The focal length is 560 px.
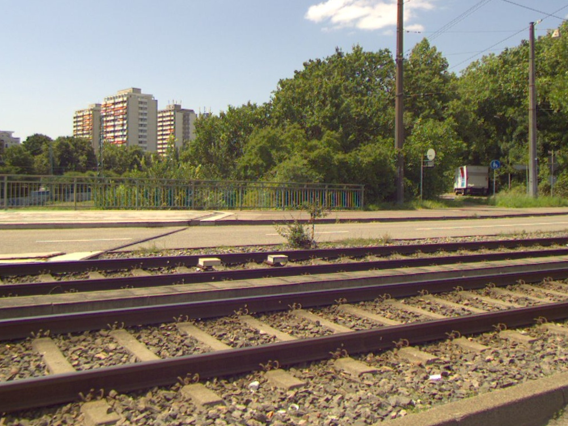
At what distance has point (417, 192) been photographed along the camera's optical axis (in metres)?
32.4

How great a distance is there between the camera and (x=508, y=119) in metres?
66.6

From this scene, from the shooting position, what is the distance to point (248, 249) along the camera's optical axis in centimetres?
953

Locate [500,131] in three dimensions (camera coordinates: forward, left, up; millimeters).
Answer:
(68097, -25119, 9298)

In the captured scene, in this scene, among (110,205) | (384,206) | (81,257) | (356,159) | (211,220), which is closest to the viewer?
(81,257)

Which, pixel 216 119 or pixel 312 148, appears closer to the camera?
pixel 312 148

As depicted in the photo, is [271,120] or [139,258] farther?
[271,120]

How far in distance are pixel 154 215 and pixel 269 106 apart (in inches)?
735

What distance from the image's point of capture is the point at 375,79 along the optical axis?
39.6 m

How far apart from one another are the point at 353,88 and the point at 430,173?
7.36 meters

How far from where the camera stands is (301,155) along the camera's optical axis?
88.4ft

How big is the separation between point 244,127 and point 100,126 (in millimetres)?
35801

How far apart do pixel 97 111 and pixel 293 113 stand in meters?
40.9

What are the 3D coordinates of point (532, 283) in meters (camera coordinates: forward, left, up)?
(7.99, -3.30, -0.89)

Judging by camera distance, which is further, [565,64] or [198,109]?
[565,64]

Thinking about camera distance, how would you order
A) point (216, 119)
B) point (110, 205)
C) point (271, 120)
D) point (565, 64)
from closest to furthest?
point (110, 205)
point (271, 120)
point (216, 119)
point (565, 64)

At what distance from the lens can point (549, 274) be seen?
8813mm

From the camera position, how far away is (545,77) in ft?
191

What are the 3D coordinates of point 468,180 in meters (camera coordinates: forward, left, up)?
(71.63, -22.47, 4.02)

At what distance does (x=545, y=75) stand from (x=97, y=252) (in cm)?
5950

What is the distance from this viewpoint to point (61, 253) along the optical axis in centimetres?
790

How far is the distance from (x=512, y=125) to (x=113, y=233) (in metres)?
58.2

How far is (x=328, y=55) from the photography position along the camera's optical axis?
127 ft
